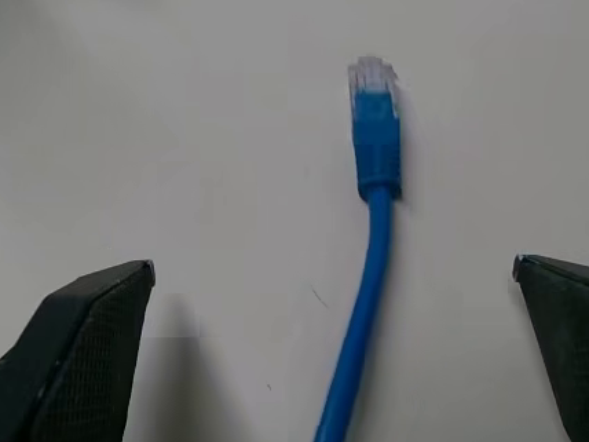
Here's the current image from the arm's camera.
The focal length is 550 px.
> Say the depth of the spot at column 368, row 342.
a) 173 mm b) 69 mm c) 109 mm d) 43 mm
c
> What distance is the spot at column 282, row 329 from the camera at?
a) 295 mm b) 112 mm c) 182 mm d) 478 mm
b
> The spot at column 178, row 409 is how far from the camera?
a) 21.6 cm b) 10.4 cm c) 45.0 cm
b
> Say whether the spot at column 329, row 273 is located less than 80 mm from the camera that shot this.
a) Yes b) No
b
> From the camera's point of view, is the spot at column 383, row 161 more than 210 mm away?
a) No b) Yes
a
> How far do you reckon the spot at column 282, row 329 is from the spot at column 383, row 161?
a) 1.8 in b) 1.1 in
a
